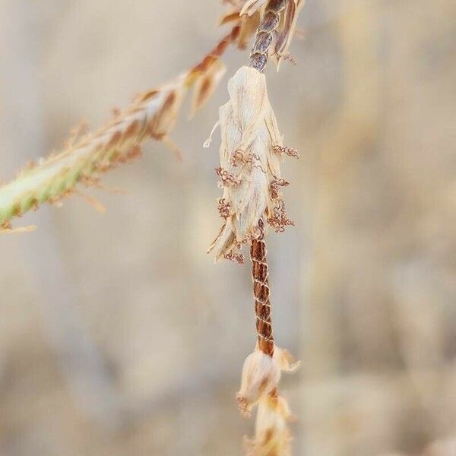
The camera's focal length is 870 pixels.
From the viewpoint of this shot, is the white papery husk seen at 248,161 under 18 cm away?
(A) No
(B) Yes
(B)

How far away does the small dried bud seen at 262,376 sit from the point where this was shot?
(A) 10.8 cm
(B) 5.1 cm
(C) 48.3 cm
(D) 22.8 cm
(A)

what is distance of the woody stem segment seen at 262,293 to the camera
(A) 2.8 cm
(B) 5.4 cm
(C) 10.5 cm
(C)

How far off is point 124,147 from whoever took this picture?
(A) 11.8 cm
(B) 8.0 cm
(A)

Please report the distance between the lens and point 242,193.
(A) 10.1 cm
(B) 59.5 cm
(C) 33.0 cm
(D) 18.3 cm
(A)

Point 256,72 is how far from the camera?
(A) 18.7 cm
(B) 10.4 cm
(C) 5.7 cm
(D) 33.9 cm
(B)

